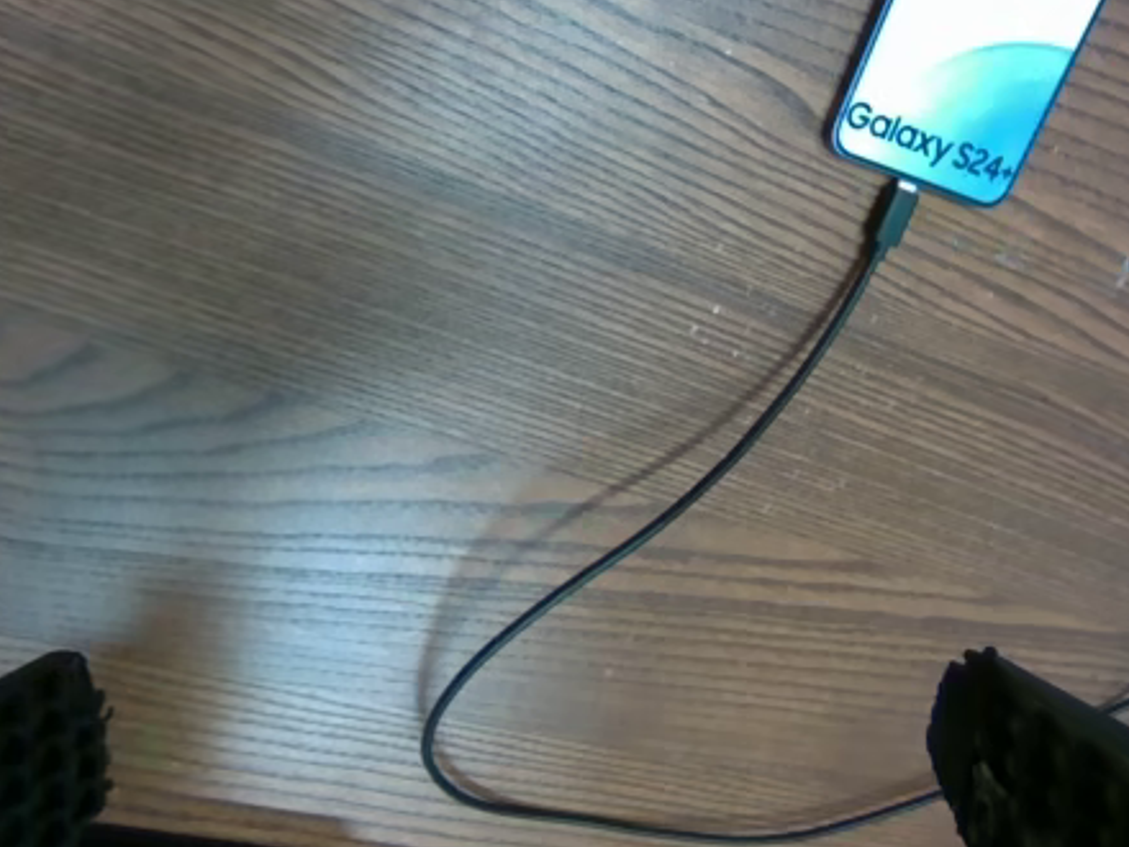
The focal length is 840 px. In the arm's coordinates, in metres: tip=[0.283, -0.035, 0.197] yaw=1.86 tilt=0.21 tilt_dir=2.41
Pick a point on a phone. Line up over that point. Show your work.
Phone: pixel (989, 16)
Where the gripper would land: (394, 302)
Error right in the image ≈ 0.196 m
Error up in the image ≈ 0.095 m
Image right, in the arm's axes = (cos(yaw), sin(yaw)) = (cos(1.86), sin(1.86)) = (-0.285, 0.958)
Image up, in the arm's axes = (-sin(yaw), cos(yaw)) = (-0.958, -0.285)
Move = error right · image right + error up · image up = 0.196 · (-0.285, 0.958) + 0.095 · (-0.958, -0.285) = (-0.147, 0.161) m
Goal = tip + move = (0.283, -0.035) + (-0.147, 0.161) = (0.136, 0.126) m
Length of the move = √((-0.147)² + 0.161²) = 0.218 m
Already lined up (within 0.02 m)? 0.218 ≥ 0.02, so no
